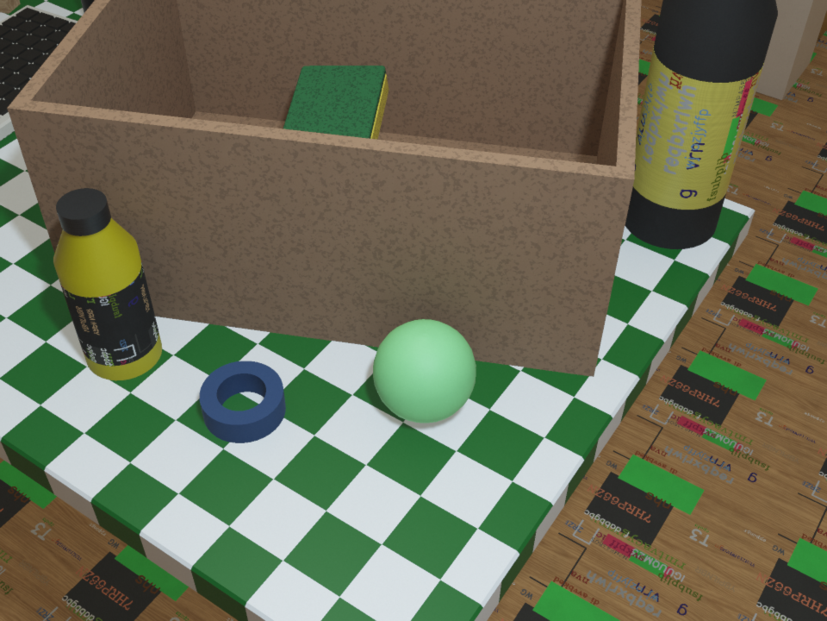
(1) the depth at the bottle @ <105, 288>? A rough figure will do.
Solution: approx. 63 cm
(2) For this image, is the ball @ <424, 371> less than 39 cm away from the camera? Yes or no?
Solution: no
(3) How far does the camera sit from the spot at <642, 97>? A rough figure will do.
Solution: approx. 222 cm
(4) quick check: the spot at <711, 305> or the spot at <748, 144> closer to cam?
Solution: the spot at <711, 305>
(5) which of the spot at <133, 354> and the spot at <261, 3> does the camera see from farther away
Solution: the spot at <261, 3>
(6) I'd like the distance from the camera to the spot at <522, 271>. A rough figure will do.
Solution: approx. 64 cm
